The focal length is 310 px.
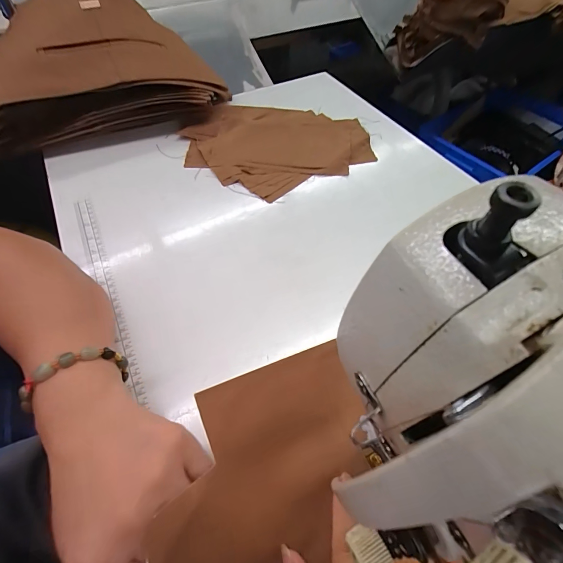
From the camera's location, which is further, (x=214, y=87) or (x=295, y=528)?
(x=214, y=87)

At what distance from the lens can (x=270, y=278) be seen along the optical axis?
1.594 ft

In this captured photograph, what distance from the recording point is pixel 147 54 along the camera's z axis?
467 mm

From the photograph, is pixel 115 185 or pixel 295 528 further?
pixel 115 185

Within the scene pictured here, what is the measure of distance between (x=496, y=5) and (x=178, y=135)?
0.79 meters

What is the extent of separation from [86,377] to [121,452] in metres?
0.07

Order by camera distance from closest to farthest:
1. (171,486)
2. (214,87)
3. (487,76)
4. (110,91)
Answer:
(171,486) < (110,91) < (214,87) < (487,76)

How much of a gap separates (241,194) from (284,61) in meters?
0.94

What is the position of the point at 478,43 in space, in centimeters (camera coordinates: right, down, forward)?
(48.4, -58.6, 77.2)

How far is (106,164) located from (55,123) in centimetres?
8.2

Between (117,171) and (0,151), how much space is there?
154 millimetres

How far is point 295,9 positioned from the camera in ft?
3.03

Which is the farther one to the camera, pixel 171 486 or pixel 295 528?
pixel 295 528

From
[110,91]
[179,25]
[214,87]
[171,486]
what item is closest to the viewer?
[171,486]

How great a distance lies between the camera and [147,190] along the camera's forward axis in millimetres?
456

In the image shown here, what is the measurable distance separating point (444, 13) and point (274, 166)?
72.8cm

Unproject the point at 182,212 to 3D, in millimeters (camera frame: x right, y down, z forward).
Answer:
(-140, -98, 447)

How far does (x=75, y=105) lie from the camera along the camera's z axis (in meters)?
0.44

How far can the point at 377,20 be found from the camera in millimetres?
1001

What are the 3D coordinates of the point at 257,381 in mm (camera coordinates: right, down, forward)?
(-18, 76, 238)

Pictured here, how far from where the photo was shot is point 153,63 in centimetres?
46.7

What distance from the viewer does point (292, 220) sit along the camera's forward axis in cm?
44.3

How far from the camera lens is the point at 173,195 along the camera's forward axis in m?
0.45
